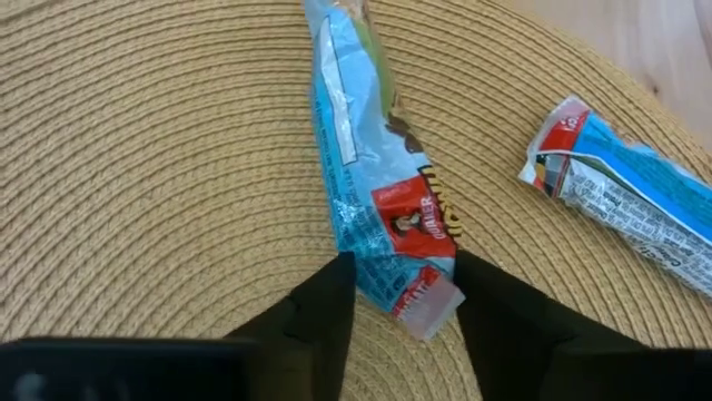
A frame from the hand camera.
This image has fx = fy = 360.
What's the 3D distance point (72, 79) to point (642, 100)? I need it in mm. Reply in plain English. -> The segment joining point (72, 79) and point (642, 100) has a length of 221 millimetres.
Report the depth value at point (642, 100). I need it in mm. Reply in plain English. -> The estimated depth of point (642, 100) from the camera is 150 millimetres.
How far is point (364, 216) from where the picture was taken? I need it in mm. Reply in plain English. -> The camera is separated from point (364, 216) by 98 millimetres.
What's the distance to point (286, 245) from the camera position? I need it in mm. Reply in plain English. -> Point (286, 245) has a depth from the camera of 118 millimetres.
